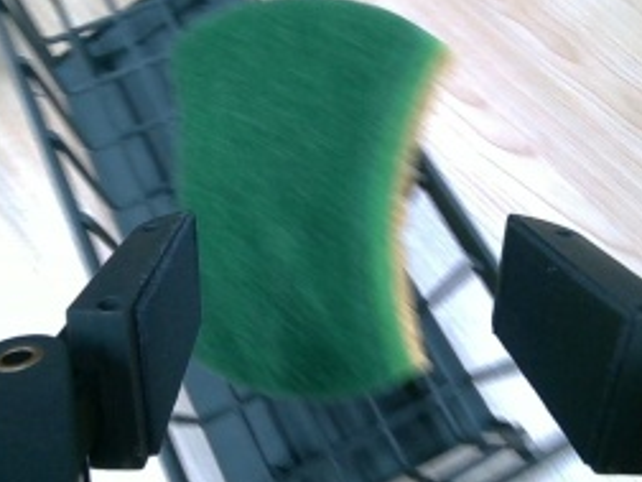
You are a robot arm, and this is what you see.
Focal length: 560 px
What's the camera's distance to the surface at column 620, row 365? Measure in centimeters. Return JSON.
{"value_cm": 7.2}
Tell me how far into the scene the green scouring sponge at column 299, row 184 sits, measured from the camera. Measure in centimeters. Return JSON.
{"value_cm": 13.5}
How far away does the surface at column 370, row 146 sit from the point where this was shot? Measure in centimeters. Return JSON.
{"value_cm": 12.9}
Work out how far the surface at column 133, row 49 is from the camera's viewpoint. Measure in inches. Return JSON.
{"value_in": 9.5}
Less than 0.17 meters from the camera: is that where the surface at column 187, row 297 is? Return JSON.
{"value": true}
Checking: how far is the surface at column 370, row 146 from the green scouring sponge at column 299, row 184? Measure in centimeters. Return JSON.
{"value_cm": 2.0}
